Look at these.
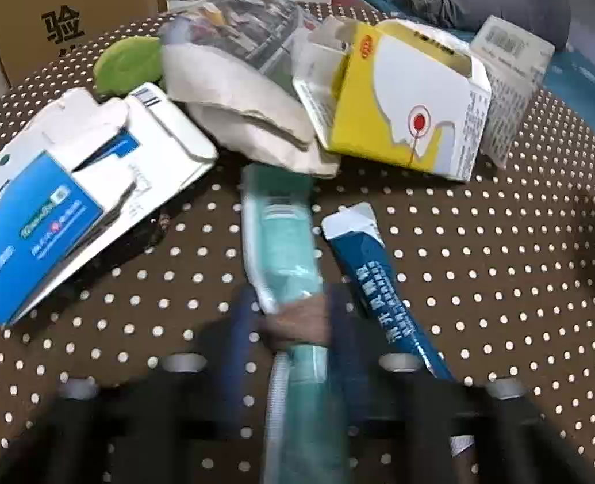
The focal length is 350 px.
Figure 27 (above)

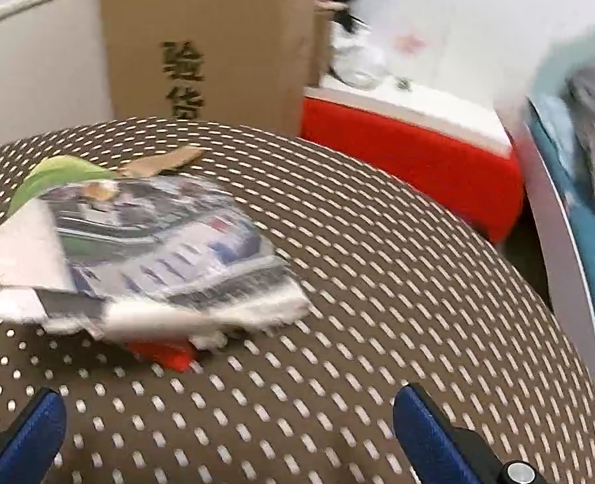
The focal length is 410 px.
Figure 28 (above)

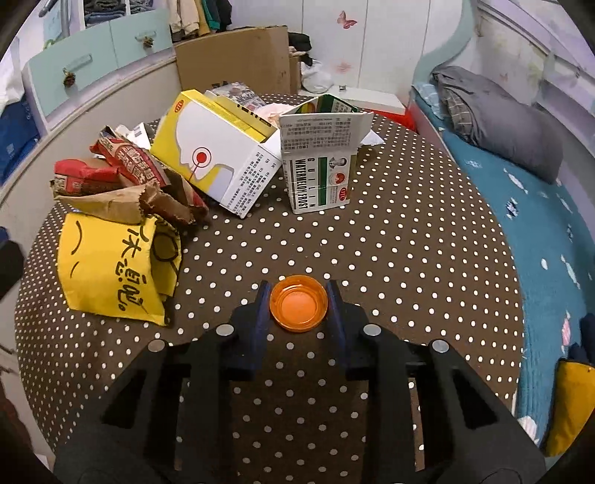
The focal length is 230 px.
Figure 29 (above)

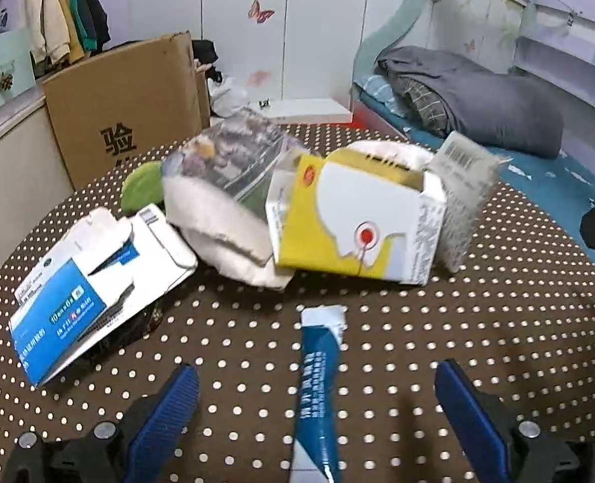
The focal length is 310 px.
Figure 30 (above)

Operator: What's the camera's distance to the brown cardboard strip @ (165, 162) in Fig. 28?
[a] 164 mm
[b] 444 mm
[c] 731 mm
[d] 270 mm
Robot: [d]
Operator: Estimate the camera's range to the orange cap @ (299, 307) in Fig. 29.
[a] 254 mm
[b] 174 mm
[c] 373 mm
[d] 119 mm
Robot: [d]
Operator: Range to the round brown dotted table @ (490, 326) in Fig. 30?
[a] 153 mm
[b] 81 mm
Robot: [a]
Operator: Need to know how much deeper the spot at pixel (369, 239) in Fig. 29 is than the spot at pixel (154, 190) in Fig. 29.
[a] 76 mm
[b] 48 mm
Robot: [b]
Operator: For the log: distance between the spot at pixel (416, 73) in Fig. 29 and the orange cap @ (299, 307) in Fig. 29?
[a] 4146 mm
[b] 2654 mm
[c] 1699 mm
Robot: [c]
